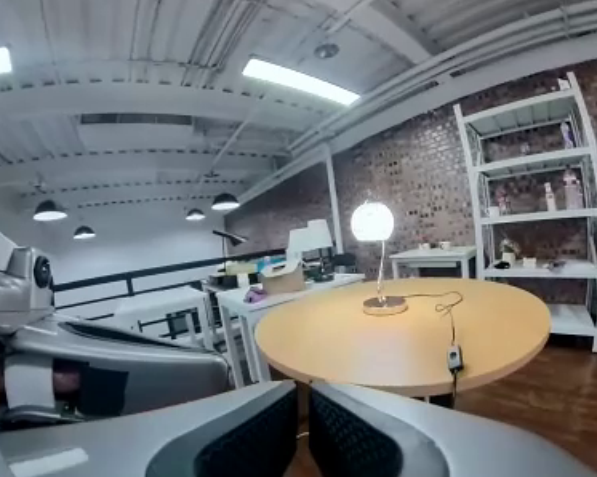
what is the distance from camera to the surface at (306, 199) minus the distance to the surface at (188, 320)
Answer in centimeters. Just the number.
=> 232
Is the lamp at (375, 220) at less than 50 cm from the camera?
=> nope
